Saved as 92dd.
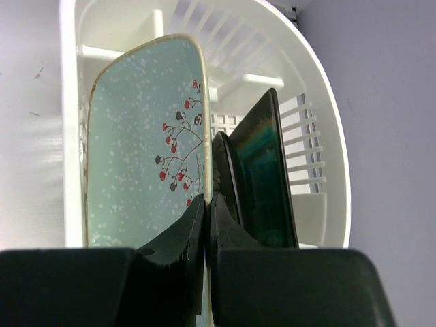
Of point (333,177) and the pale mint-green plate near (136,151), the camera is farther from point (333,177).
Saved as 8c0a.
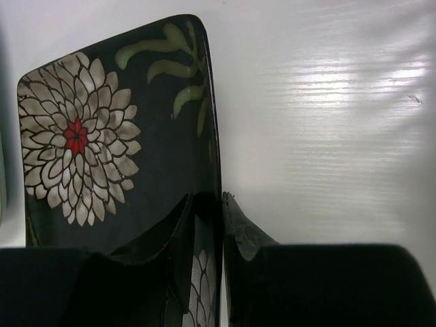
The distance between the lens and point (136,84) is 17cm.
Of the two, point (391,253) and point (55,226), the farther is point (55,226).
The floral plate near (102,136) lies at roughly 19cm from the camera.
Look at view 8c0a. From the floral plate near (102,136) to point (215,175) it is 9cm.
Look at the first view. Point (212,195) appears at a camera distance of 14cm.
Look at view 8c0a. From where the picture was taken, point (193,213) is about 11cm away.
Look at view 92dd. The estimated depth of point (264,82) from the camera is 38cm.
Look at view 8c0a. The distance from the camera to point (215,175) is 17cm.
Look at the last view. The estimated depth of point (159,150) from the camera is 17cm.
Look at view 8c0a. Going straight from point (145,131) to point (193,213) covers 9cm.
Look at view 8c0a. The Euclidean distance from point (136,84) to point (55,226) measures 12cm.
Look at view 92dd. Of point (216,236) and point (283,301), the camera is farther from point (216,236).
